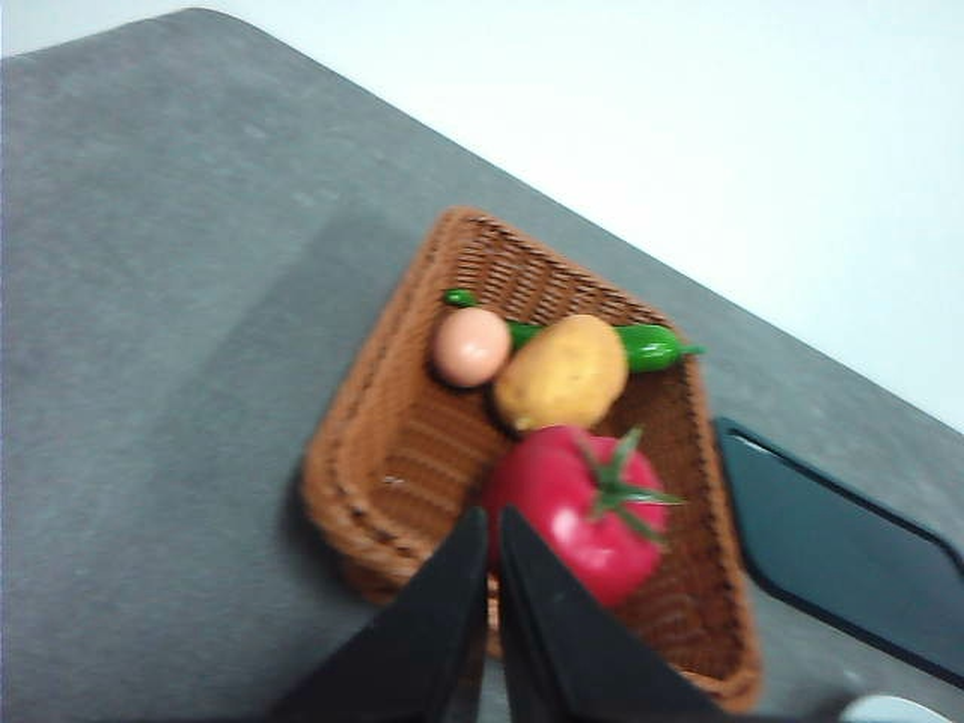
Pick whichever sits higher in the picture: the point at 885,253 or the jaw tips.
the point at 885,253
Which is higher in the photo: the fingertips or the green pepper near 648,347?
the green pepper near 648,347
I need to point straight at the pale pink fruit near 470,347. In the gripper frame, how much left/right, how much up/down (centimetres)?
left by 1.3 centimetres / down by 4.9 centimetres
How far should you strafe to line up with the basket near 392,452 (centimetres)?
left by 4.9 centimetres
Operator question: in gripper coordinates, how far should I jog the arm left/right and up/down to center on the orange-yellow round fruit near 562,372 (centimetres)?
right by 3.4 centimetres / down by 5.7 centimetres
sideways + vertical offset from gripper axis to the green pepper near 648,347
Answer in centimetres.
right by 9.8 centimetres / down by 7.2 centimetres
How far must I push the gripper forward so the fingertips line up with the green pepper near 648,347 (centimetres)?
30.7 centimetres
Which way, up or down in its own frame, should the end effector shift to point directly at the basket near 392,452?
down
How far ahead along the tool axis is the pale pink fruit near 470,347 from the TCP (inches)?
9.4 inches
